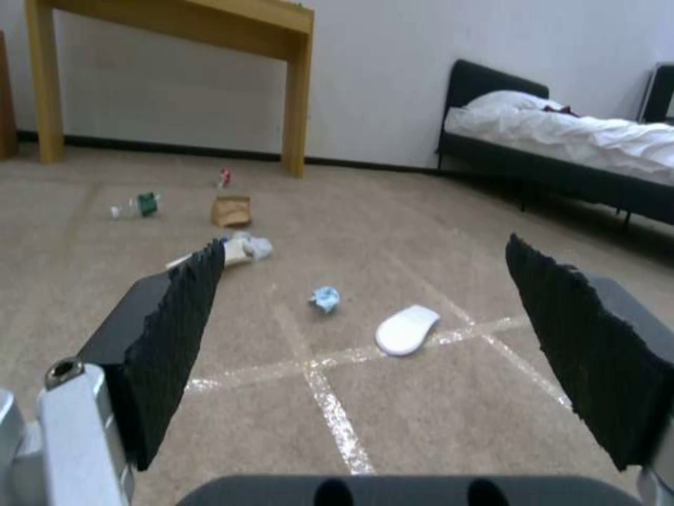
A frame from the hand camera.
Question: How far away does the bed at pixel (576, 140) sit from the point where this was shot?
Answer: about 220 cm

Question: How far off is point (502, 39) from whoever took this picture?
Answer: about 333 cm

Question: Need depth of point (320, 286) from the camera.
Answer: about 107 cm

